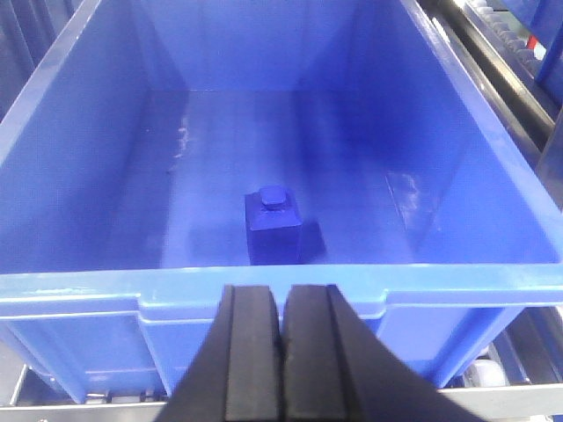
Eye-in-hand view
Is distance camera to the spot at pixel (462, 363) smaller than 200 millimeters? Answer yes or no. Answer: no
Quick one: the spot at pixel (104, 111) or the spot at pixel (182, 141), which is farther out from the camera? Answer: spot at pixel (182, 141)
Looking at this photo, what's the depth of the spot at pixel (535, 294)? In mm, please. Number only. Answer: 225
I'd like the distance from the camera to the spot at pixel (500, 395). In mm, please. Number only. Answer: 320
